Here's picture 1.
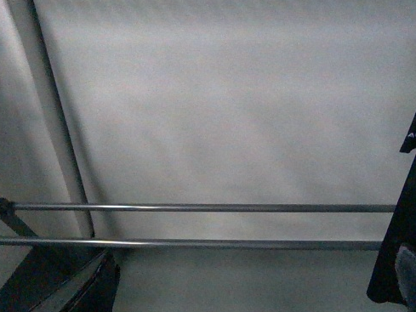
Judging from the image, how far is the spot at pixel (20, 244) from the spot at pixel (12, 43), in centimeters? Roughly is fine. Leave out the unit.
66

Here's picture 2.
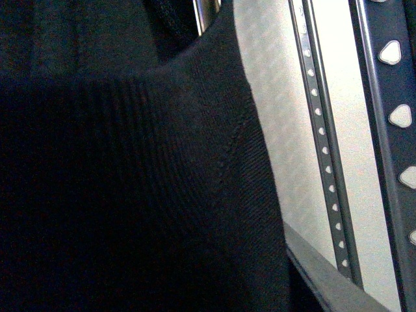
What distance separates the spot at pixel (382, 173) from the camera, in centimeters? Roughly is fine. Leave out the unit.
22

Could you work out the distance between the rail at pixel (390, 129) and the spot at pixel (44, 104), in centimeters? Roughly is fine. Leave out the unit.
24

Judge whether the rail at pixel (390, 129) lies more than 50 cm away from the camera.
No

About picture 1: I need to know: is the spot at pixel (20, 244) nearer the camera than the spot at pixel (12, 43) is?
Yes

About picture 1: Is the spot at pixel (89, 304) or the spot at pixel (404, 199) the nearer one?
spot at pixel (89, 304)

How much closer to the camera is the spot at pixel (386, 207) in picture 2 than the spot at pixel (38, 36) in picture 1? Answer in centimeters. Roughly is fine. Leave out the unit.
100

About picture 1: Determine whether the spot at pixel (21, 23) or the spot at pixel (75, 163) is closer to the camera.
spot at pixel (21, 23)

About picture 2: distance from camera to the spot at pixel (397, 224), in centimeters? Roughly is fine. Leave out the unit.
23

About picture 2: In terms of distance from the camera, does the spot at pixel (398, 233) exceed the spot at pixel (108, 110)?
Yes

